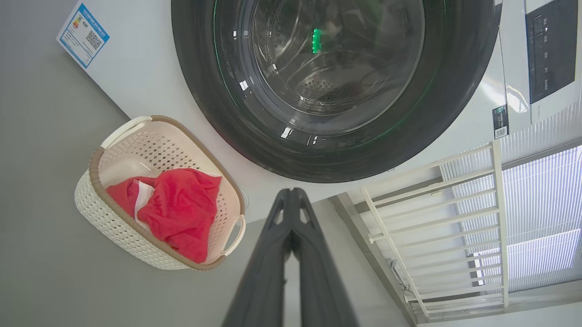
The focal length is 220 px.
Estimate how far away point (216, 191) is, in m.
0.536
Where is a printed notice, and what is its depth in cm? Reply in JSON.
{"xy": [83, 37], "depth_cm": 40.3}
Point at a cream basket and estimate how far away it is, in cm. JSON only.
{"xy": [152, 146], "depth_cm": 47.6}
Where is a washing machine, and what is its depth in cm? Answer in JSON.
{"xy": [449, 59], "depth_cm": 33.1}
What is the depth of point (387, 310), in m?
1.825
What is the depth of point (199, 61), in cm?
40.4
